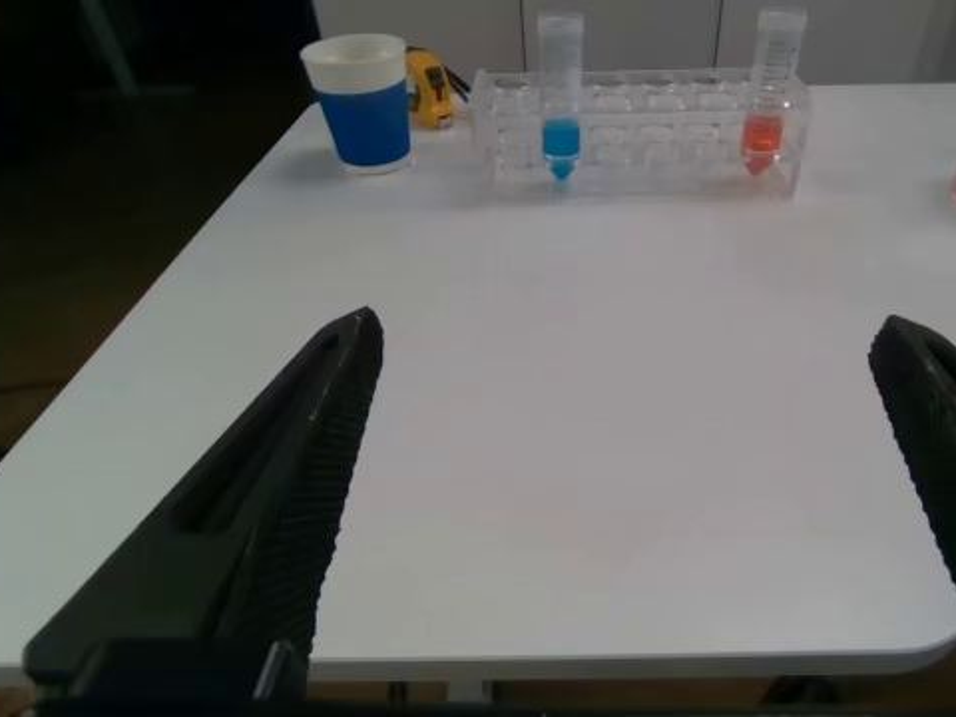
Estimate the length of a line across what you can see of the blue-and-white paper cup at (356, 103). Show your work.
True size ≈ 6.4 cm
Endpoints: (321, 105), (407, 101)
Size in pixels = √((407 - 321)² + (105 - 101)²) = 86 px
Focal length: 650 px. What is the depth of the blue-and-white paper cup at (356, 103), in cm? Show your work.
Distance = focal length · true size / size in pixels = 650 · 6.4 / 86 = 48.4 cm
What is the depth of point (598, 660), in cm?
22.4
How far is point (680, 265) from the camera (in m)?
0.411
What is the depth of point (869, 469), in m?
0.284
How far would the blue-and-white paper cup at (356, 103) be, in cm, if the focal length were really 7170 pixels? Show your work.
Distance = focal length · true size / size in pixels = 7170 · 6.4 / 86 = 533.6 cm
